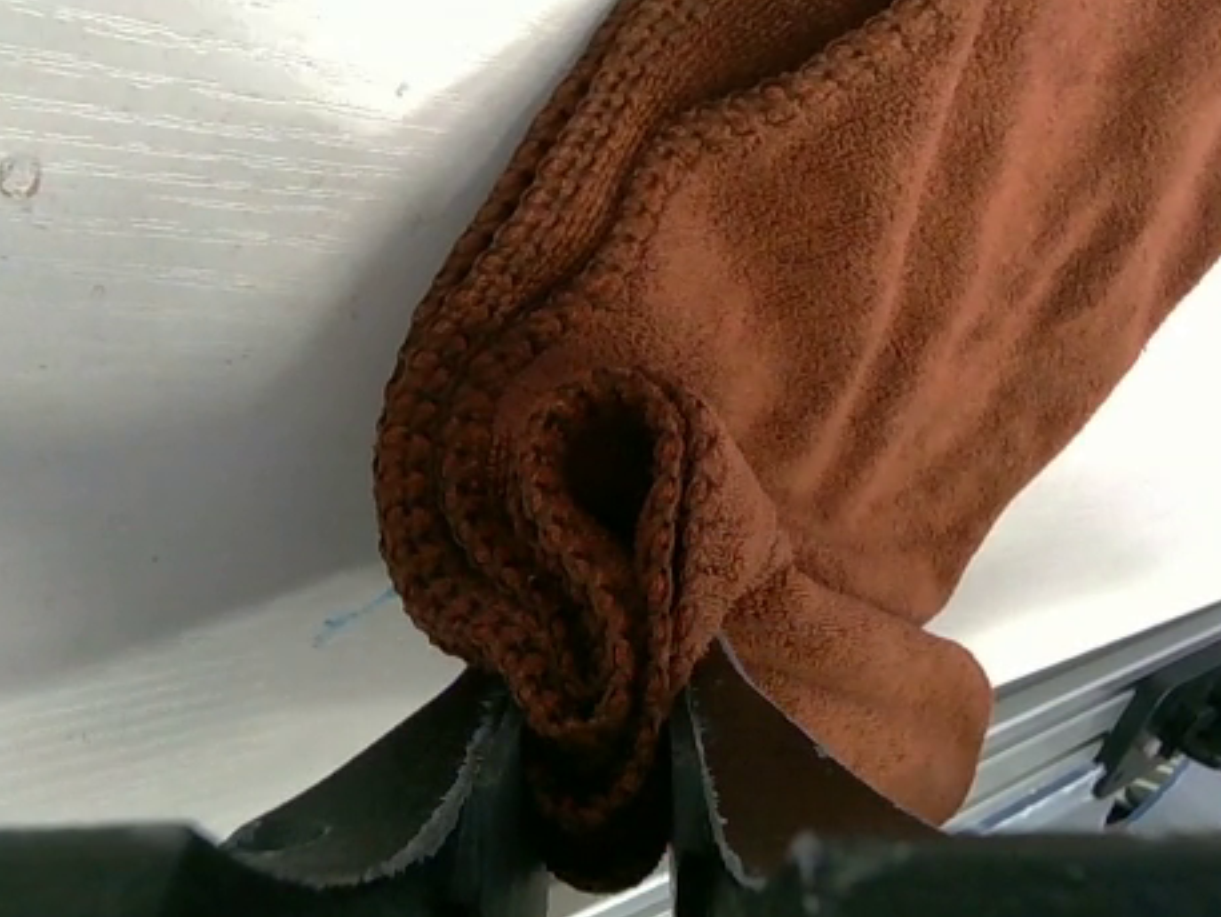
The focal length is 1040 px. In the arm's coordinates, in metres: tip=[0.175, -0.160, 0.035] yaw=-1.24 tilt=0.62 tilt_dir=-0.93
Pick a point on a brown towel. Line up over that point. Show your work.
Brown towel: at (875, 185)
Going straight down, the gripper lands at: (527, 498)
Error right in the image ~ 0.050 m
Error up in the image ~ 0.048 m
Image right, in the arm's axes = (cos(yaw), sin(yaw)) = (cos(-1.24), sin(-1.24)) = (0.325, -0.946)
Image up, in the arm's axes = (-sin(yaw), cos(yaw)) = (0.946, 0.325)
Move = error right * image right + error up * image up = 0.050 * (0.325, -0.946) + 0.048 * (0.946, 0.325) = (0.062, -0.032) m
New position = tip + move = (0.175, -0.160) + (0.062, -0.032) = (0.237, -0.192) m
Length of the move = sqrt(0.062**2 + (-0.032)**2) = 0.070 m
Lined up before the move (within 0.02 m)? 0.070 >= 0.02, so no
